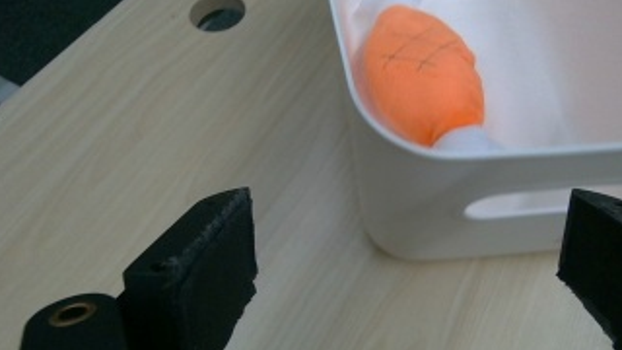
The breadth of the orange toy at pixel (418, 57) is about 0.07 m.
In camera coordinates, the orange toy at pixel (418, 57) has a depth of 0.27 m.
